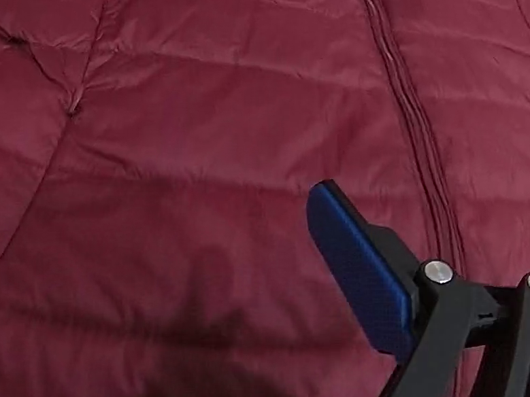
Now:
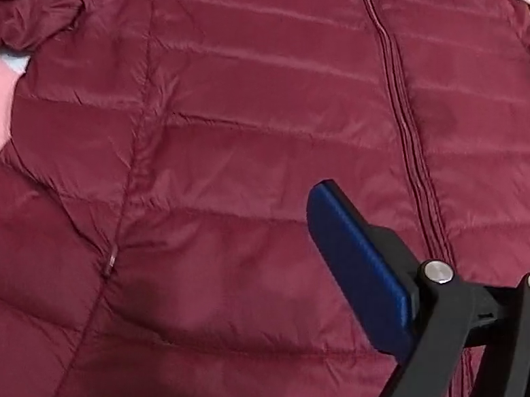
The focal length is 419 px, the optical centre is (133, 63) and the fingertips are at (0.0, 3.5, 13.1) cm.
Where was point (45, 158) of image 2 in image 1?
[19, 17]
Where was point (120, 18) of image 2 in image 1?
out of view
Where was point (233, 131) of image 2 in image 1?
out of view
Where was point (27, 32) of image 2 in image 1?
out of view
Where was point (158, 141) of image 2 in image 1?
[126, 1]
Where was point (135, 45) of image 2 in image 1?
out of view
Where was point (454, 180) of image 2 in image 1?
[423, 54]
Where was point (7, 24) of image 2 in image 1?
out of view
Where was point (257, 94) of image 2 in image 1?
out of view
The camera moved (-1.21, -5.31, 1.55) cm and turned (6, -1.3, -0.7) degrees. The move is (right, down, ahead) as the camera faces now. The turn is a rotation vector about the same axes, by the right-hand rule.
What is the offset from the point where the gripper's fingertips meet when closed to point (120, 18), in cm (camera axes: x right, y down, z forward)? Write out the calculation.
Match in image 1: out of view, so can't triangulate
Estimated depth ≈ 29.4 cm
Right of the camera = (x - centre x) * depth / focal length = (120 - 133) * 29.4 / 419 = -0.9 cm
Down from the camera = (y - centre y) * depth / focal length = (18 - 63) * 29.4 / 419 = -3.2 cm
From the fingertips = (right, down, depth) - fingertips = (-0.9, -3.2, 29.4) - (0.0, 3.5, 13.1) = (-0.9, -6.7, 16.3) cm
Between the fingers? no
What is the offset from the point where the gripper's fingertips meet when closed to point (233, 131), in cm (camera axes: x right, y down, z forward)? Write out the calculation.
Match in image 1: out of view, so can't triangulate
Estimated depth ≈ 22.5 cm
Right of the camera ≈ 5.5 cm
Down from the camera ≈ 3.8 cm
From the fingertips = (right, down, depth) - fingertips = (5.5, 3.8, 22.5) - (0.0, 3.5, 13.1) = (5.5, 0.3, 9.4) cm
Between the fingers? no
